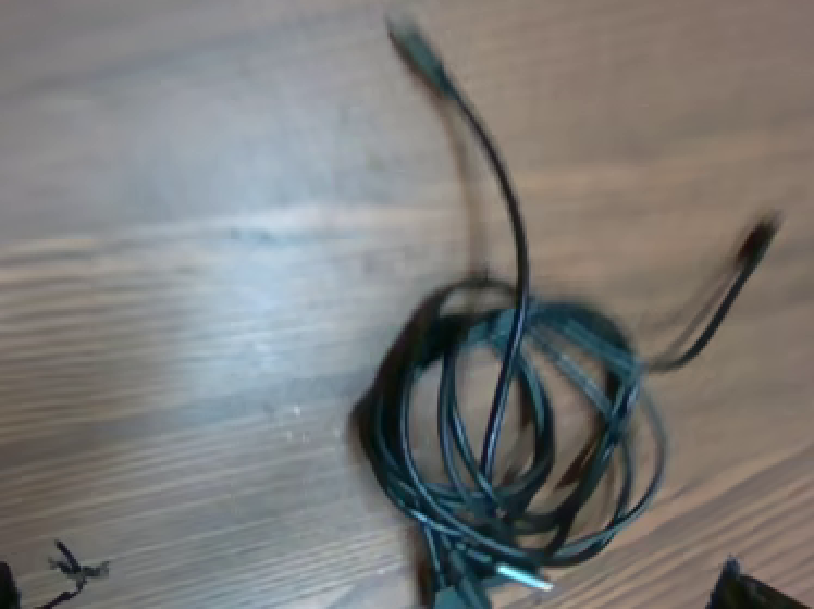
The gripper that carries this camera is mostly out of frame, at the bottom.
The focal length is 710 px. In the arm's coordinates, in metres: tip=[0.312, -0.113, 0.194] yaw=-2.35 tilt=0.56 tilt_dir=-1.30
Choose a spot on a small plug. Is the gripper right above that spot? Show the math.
Small plug: at (449, 605)
Going straight down, the gripper lands at: (221, 443)
Error right in the image ≈ 0.098 m
Error up in the image ≈ -0.072 m
Image right, in the arm's axes = (cos(yaw), sin(yaw)) = (cos(-2.35), sin(-2.35)) = (-0.703, -0.711)
Image up, in the arm's axes = (-sin(yaw), cos(yaw)) = (0.711, -0.703)
Move = error right × image right + error up × image up = 0.098 × (-0.703, -0.711) + (-0.072) × (0.711, -0.703) = (-0.120, -0.019) m
Goal = tip + move = (0.312, -0.113) + (-0.120, -0.019) = (0.192, -0.132) m
Distance to move = √((-0.120)² + (-0.019)²) = 0.121 m
Lined up (within 0.02 m)? 0.121 ≥ 0.02, so no
